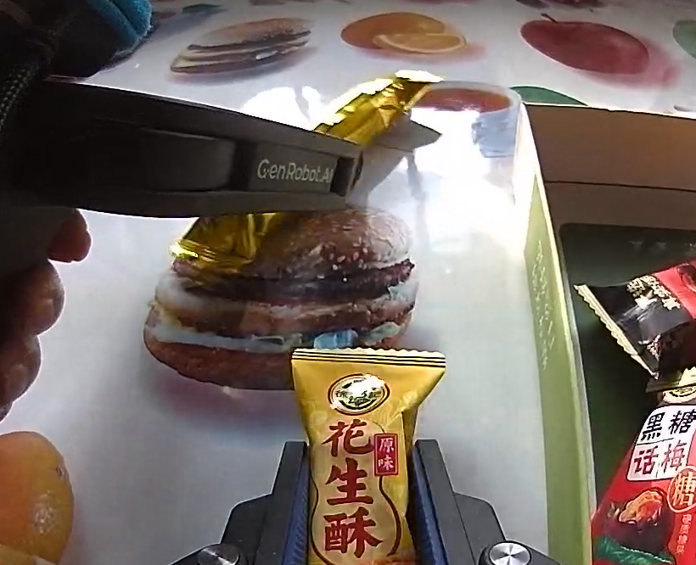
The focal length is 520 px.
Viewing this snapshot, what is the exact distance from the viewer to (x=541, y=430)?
134 mm

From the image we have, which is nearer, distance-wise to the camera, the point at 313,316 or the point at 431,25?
the point at 313,316

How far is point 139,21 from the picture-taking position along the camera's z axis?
0.08 metres

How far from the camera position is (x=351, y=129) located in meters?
0.20

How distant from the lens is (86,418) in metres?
0.15

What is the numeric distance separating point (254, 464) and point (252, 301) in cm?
5.9

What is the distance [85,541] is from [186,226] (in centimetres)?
12.8

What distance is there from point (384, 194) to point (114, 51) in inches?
5.32

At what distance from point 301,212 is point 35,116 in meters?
0.14

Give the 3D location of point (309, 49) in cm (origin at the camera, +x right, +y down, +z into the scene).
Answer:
(-2.4, -14.4, 30.0)

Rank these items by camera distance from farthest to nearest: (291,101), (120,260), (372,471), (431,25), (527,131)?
(431,25), (291,101), (120,260), (527,131), (372,471)

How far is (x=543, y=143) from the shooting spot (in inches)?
6.94

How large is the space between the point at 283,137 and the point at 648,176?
152 mm

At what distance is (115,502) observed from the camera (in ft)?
0.44

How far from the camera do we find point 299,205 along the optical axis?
11.8 centimetres

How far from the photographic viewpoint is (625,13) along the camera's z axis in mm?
310

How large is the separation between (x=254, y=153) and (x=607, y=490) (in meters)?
0.12

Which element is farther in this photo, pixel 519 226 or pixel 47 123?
pixel 519 226

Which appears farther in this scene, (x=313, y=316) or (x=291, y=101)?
(x=291, y=101)

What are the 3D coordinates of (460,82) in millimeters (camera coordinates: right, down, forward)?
(58, -104, 253)

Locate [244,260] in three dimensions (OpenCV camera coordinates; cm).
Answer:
(-3.7, -0.8, 18.4)

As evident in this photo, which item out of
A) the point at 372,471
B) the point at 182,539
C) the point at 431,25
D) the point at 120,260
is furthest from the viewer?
the point at 431,25

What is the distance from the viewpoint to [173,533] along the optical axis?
128mm
